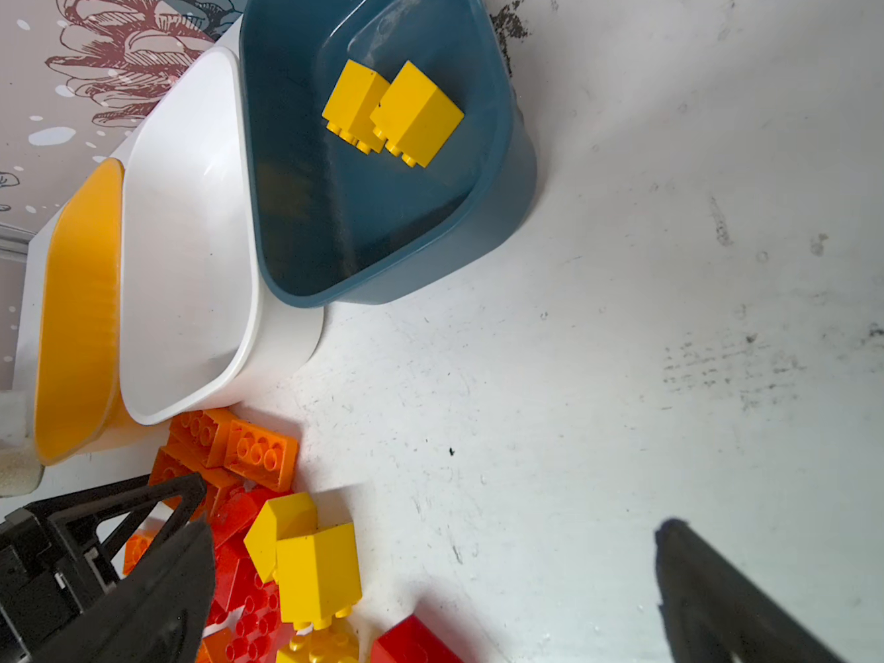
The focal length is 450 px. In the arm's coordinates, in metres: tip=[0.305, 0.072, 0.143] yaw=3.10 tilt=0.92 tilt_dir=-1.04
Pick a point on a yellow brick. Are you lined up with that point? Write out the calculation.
Yellow brick: at (417, 119)
Where the gripper would land, going straight down: (602, 476)
Error right in the image ≈ -0.073 m
Error up in the image ≈ 0.175 m
Image right, in the arm's axes = (cos(yaw), sin(yaw)) = (cos(3.10), sin(3.10)) = (-0.999, 0.042)
Image up, in the arm's axes = (-sin(yaw), cos(yaw)) = (-0.042, -0.999)
Move = error right × image right + error up × image up = -0.073 × (-0.999, 0.042) + 0.175 × (-0.042, -0.999) = (0.066, -0.178) m
Goal = tip + move = (0.305, 0.072) + (0.066, -0.178) = (0.371, -0.106) m
Length of the move = √(0.066² + (-0.178)²) = 0.190 m
Lined up (within 0.02 m)? 0.190 ≥ 0.02, so no
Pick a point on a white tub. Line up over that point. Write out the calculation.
White tub: at (214, 339)
Where the gripper would land, going straight down: (602, 476)
Error right in the image ≈ -0.307 m
Error up in the image ≈ 0.083 m
Image right, in the arm's axes = (cos(yaw), sin(yaw)) = (cos(3.10), sin(3.10)) = (-0.999, 0.042)
Image up, in the arm's axes = (-sin(yaw), cos(yaw)) = (-0.042, -0.999)
Move = error right × image right + error up × image up = -0.307 × (-0.999, 0.042) + 0.083 × (-0.042, -0.999) = (0.303, -0.096) m
Goal = tip + move = (0.305, 0.072) + (0.303, -0.096) = (0.608, -0.024) m
Length of the move = √(0.303² + (-0.096)²) = 0.318 m
Lined up to begin with (within 0.02 m)? 0.318 ≥ 0.02, so no
